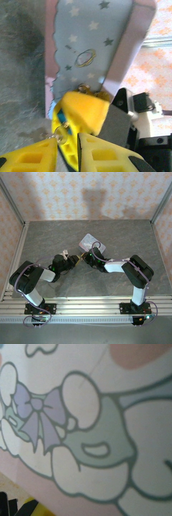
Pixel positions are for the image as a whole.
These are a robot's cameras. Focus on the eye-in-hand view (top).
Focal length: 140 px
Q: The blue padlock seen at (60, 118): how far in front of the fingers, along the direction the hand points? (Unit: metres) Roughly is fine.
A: 0.03 m ahead.
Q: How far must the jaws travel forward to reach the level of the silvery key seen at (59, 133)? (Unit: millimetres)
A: That'd be 22 mm.
